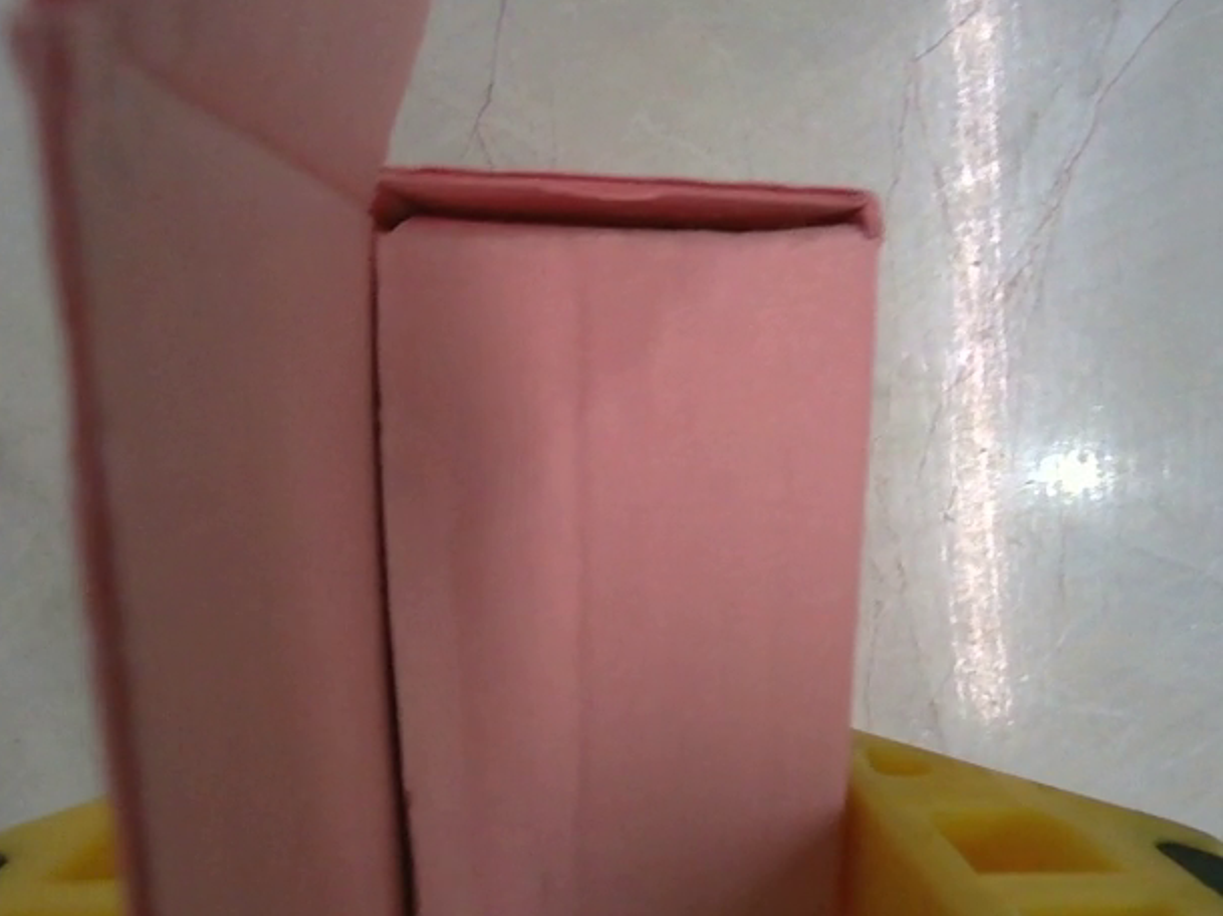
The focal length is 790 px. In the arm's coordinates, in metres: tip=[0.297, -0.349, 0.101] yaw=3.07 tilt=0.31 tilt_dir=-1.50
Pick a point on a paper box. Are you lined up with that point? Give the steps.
Paper box: pixel (470, 471)
Spot straight below the gripper: (575, 771)
Gap right in the image ≈ -0.007 m
Gap up in the image ≈ 0.041 m
Image right, in the arm's axes = (cos(yaw), sin(yaw)) = (cos(3.07), sin(3.07)) = (-0.997, 0.072)
Image up, in the arm's axes = (-sin(yaw), cos(yaw)) = (-0.072, -0.997)
Move = gap right × image right + gap up × image up = -0.007 × (-0.997, 0.072) + 0.041 × (-0.072, -0.997) = (0.004, -0.041) m
Goal = tip + move = (0.297, -0.349) + (0.004, -0.041) = (0.301, -0.390) m
Distance to move = √(0.004² + (-0.041)²) = 0.041 m
Lined up (within 0.02 m)? 0.041 ≥ 0.02, so no
